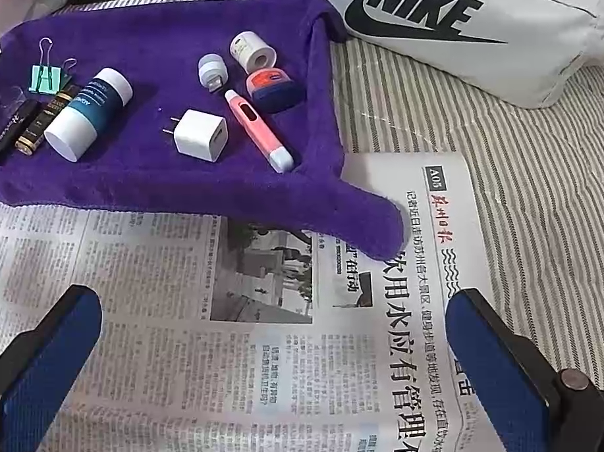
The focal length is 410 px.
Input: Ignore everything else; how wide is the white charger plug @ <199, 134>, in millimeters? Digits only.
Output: 37
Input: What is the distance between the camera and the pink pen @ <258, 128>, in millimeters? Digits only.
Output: 288
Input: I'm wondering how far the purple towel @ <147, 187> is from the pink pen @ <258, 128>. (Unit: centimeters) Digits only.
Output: 8.9
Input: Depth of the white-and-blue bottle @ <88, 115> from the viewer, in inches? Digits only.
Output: 11.2
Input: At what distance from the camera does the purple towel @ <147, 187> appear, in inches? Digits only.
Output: 9.9
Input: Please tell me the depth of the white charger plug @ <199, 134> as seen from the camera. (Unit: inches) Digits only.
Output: 10.8
